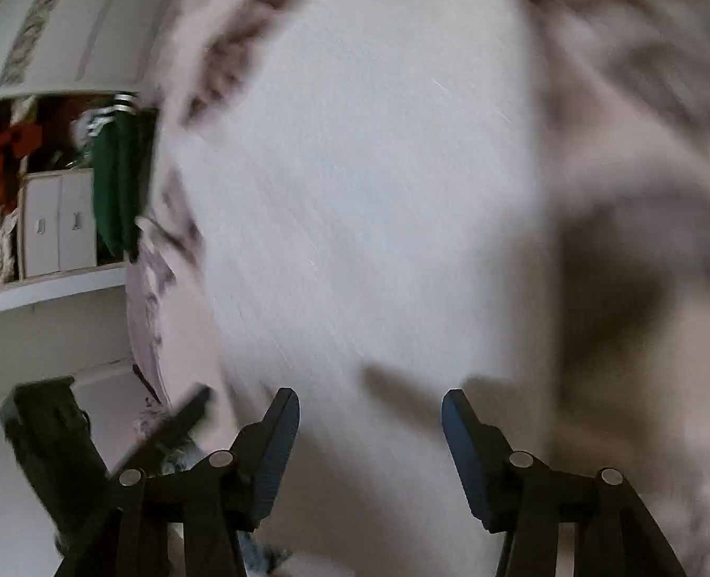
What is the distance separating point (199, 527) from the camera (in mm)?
53

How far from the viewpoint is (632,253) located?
138mm

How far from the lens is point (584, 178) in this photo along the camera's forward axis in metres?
0.153

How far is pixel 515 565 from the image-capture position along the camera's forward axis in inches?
1.63

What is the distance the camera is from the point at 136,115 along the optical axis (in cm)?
58.9

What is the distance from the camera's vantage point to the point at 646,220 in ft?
0.426

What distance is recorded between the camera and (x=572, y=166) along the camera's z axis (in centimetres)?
15.6

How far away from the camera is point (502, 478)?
0.076 meters

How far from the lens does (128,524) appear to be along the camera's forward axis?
0.160ft
